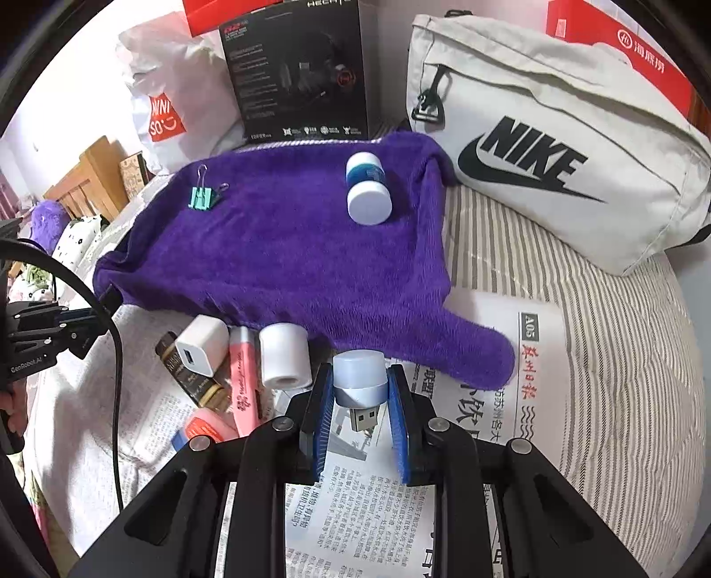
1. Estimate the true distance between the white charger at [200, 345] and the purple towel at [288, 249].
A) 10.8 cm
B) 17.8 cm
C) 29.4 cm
A
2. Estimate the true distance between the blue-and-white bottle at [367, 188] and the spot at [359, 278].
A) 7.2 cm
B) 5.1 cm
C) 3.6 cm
A
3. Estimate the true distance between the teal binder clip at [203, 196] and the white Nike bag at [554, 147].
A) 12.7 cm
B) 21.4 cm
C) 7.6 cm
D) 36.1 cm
D
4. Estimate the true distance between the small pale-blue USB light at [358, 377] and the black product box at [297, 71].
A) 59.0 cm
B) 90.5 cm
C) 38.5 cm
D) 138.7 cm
C
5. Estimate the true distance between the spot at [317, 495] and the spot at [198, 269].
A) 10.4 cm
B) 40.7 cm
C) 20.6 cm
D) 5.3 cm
C
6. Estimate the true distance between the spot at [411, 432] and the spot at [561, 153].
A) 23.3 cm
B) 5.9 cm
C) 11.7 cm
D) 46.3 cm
A
